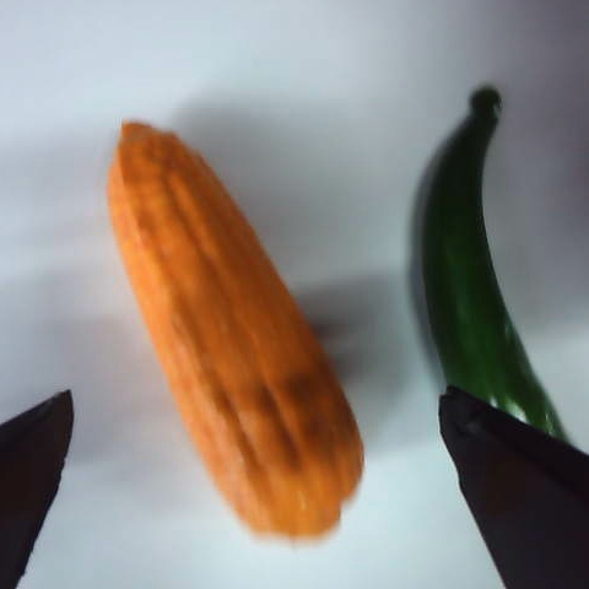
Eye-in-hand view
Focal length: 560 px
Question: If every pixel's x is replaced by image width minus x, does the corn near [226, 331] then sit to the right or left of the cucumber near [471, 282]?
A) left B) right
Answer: B)

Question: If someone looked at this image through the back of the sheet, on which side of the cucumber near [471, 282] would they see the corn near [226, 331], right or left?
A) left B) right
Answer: B)

